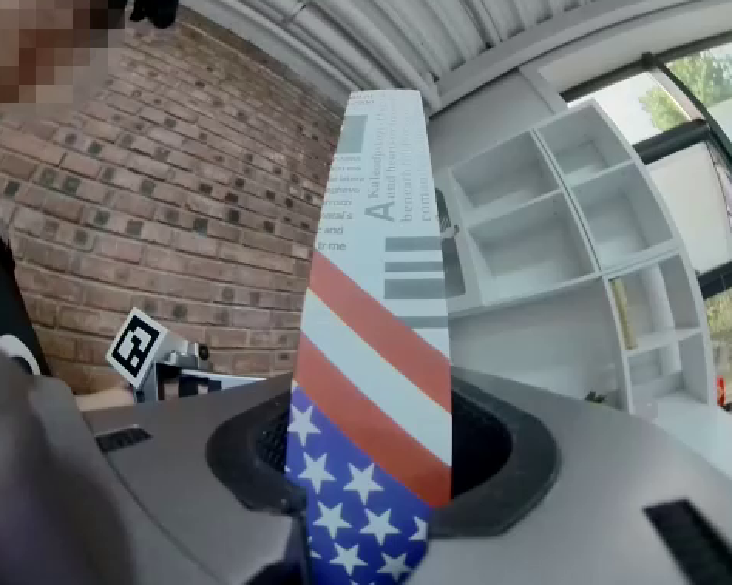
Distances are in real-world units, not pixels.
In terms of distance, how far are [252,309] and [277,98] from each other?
35.75 inches

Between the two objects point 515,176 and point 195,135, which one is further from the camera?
point 515,176

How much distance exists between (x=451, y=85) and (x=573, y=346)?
171.4 cm

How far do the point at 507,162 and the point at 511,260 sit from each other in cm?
45.6

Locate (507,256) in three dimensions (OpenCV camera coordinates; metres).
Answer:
(0.645, -0.145, 0.949)

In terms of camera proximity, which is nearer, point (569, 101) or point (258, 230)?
point (258, 230)

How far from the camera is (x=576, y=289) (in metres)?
0.761

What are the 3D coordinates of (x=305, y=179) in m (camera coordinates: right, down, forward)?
(-0.249, -0.439, 0.840)

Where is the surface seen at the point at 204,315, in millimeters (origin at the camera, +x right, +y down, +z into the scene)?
(-408, 70, 539)

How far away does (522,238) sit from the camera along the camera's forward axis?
2.948 feet

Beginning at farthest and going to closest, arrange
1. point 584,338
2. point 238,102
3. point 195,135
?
point 584,338, point 238,102, point 195,135

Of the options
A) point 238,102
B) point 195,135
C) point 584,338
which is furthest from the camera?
point 584,338

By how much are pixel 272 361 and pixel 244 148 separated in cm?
70.2

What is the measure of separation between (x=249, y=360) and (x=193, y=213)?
42.6cm

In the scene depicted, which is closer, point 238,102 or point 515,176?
point 238,102

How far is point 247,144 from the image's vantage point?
672mm

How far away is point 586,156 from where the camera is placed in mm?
671

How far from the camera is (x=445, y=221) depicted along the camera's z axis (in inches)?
35.76

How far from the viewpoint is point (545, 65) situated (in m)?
0.786

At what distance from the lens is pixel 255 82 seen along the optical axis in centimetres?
70.3

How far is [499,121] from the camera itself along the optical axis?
1.052 meters

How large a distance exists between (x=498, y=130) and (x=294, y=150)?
46.99 inches

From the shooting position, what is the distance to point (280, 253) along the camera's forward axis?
0.724 metres
